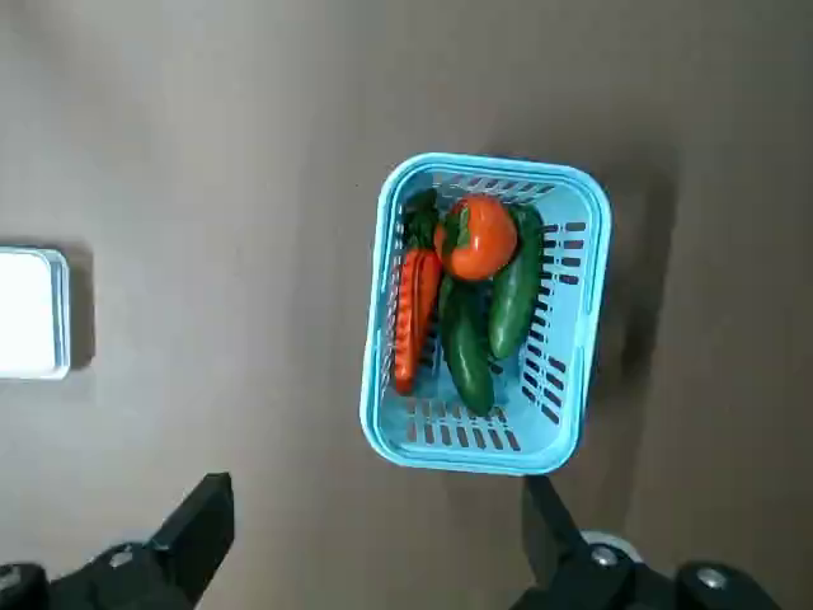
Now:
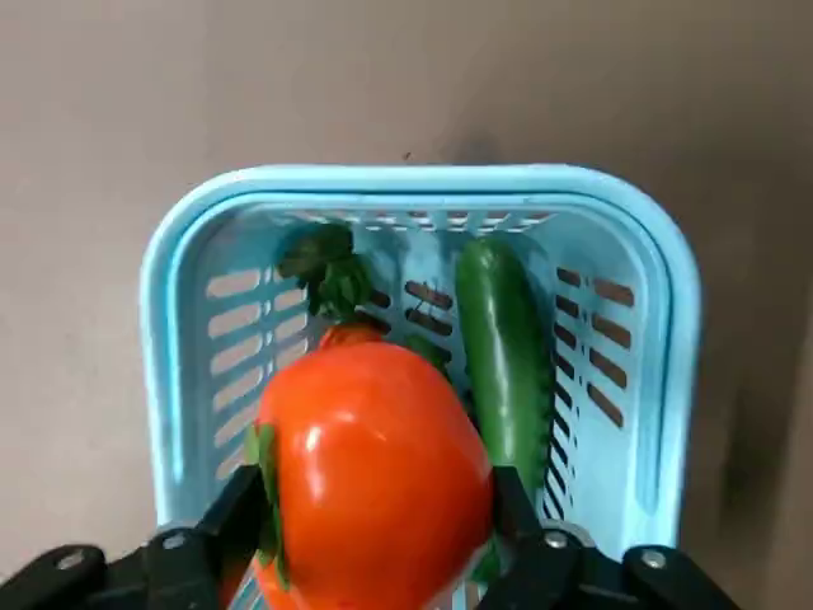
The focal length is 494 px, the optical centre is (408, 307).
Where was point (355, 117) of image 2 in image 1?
[437, 134]
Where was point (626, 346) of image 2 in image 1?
[581, 247]
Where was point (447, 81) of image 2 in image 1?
[490, 121]
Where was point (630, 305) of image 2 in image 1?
[583, 229]
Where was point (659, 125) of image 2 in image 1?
[598, 155]
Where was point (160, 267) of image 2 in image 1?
[392, 192]
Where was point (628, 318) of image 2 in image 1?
[582, 235]
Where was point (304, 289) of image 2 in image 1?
[402, 227]
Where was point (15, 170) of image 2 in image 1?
[223, 144]
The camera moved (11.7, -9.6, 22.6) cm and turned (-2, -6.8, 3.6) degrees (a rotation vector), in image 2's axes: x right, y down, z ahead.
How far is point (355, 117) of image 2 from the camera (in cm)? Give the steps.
Match in image 1: (437, 134)
Lens distortion: small
Corrected for the turn = (437, 134) rotated by (2, 6.8, -3.6) degrees = (485, 109)
Shift in x = 485 - 355 = 130 px
Pixels from centre = 485 - 408 = 77 px
Depth = (focal length * move right - pixels from centre * move ahead) / shift = (494 * 11.7 - 77 * 22.6) / 130 = (5779.8 - 1740.2) / 130 = 4039.6 / 130 = 31.1 cm
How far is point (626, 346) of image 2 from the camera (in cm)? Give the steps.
Match in image 1: (581, 247)
Lens distortion: small
Corrected for the turn = (581, 247) rotated by (2, 6.8, -3.6) degrees = (646, 213)
Shift in y = 213 - 346 = -133 px
Pixels from centre = 213 - 307 = -94 px
Depth = (focal length * move down - pixels from centre * move ahead) / shift = (494 * (-9.6) - (-94) * 22.6) / (-133) = (-4742.4 - (-2124.4)) / (-133) = -2618 / (-133) = 19.7 cm
